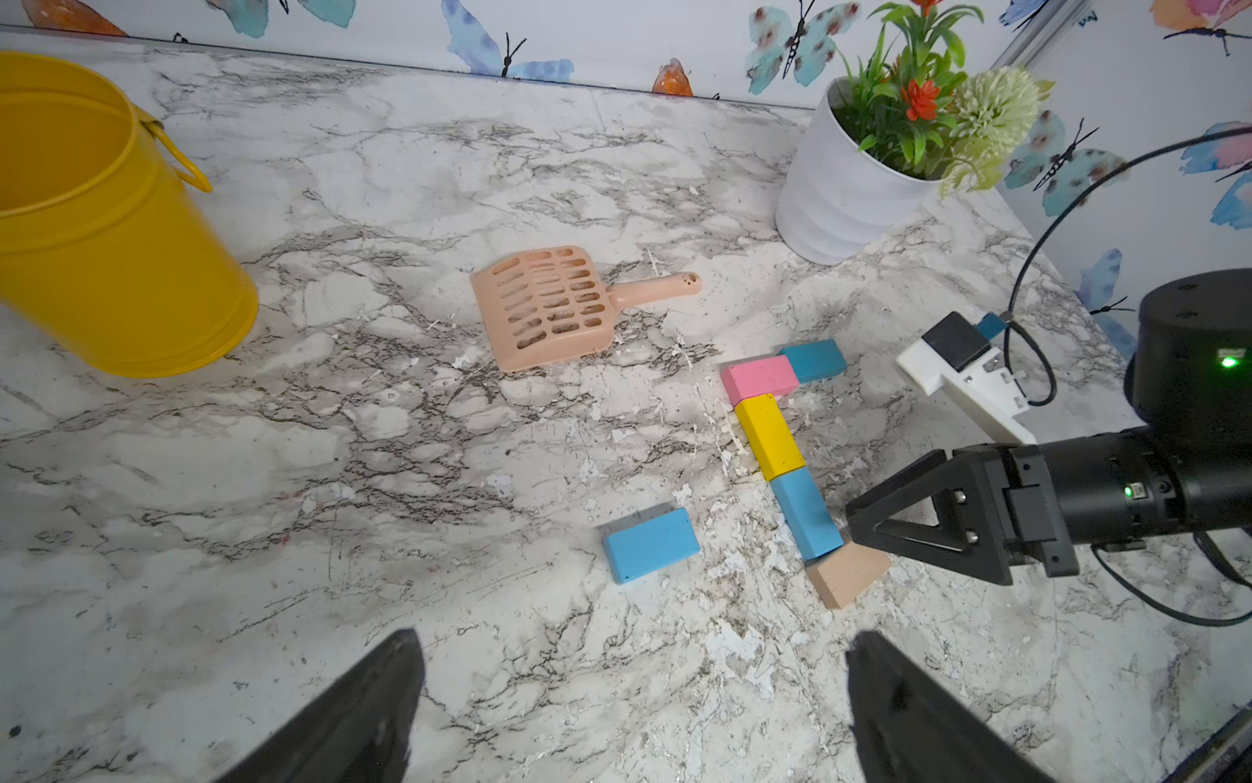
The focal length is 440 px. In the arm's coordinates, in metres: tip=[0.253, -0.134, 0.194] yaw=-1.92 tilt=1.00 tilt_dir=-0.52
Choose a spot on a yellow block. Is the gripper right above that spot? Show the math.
Yellow block: at (776, 449)
Where the gripper would land: (546, 656)
Offset right in the picture: about 0.157 m
Offset up in the picture: about 0.129 m
Picture right, in the arm's axes = (cos(yaw), sin(yaw)) = (cos(-1.92), sin(-1.92)) = (-0.342, -0.940)
Picture up, in the arm's axes = (-sin(yaw), cos(yaw)) = (0.940, -0.342)
Move = offset right * picture right + offset up * picture up = 0.157 * (-0.342, -0.940) + 0.129 * (0.940, -0.342) = (0.068, -0.192) m
Goal = tip + move = (0.253, -0.134) + (0.068, -0.192) = (0.321, -0.326) m
Distance to move = sqrt(0.068^2 + (-0.192)^2) = 0.204 m
Lined up (within 0.02 m)? 0.204 >= 0.02, so no
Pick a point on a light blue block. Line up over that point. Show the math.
Light blue block: at (645, 547)
Where the gripper would land: (546, 656)
Offset right in the picture: about 0.056 m
Offset up in the picture: about 0.057 m
Picture right, in the arm's axes = (cos(yaw), sin(yaw)) = (cos(-1.92), sin(-1.92)) = (-0.342, -0.940)
Picture up, in the arm's axes = (-sin(yaw), cos(yaw)) = (0.940, -0.342)
Move = offset right * picture right + offset up * picture up = 0.056 * (-0.342, -0.940) + 0.057 * (0.940, -0.342) = (0.034, -0.072) m
Goal = tip + move = (0.253, -0.134) + (0.034, -0.072) = (0.287, -0.206) m
Distance to move = sqrt(0.034^2 + (-0.072)^2) = 0.080 m
Lined up before moving (within 0.02 m)? 0.080 >= 0.02, so no
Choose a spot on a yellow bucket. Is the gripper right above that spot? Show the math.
Yellow bucket: at (119, 270)
Where the gripper would land: (546, 656)
Offset right in the picture: about -0.227 m
Offset up in the picture: about 0.152 m
Picture right, in the arm's axes = (cos(yaw), sin(yaw)) = (cos(-1.92), sin(-1.92)) = (-0.342, -0.940)
Picture up, in the arm's axes = (-sin(yaw), cos(yaw)) = (0.940, -0.342)
Move = offset right * picture right + offset up * picture up = -0.227 * (-0.342, -0.940) + 0.152 * (0.940, -0.342) = (0.221, 0.161) m
Goal = tip + move = (0.253, -0.134) + (0.221, 0.161) = (0.474, 0.027) m
Distance to move = sqrt(0.221^2 + 0.161^2) = 0.273 m
Lined up (within 0.02 m)? 0.273 >= 0.02, so no
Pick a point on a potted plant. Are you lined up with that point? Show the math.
Potted plant: at (915, 132)
Where the gripper would land: (546, 656)
Offset right in the picture: about 0.239 m
Offset up in the picture: about 0.336 m
Picture right, in the arm's axes = (cos(yaw), sin(yaw)) = (cos(-1.92), sin(-1.92)) = (-0.342, -0.940)
Picture up, in the arm's axes = (-sin(yaw), cos(yaw)) = (0.940, -0.342)
Move = offset right * picture right + offset up * picture up = 0.239 * (-0.342, -0.940) + 0.336 * (0.940, -0.342) = (0.234, -0.340) m
Goal = tip + move = (0.253, -0.134) + (0.234, -0.340) = (0.487, -0.474) m
Distance to move = sqrt(0.234^2 + (-0.340)^2) = 0.413 m
Lined up (within 0.02 m)? 0.413 >= 0.02, so no
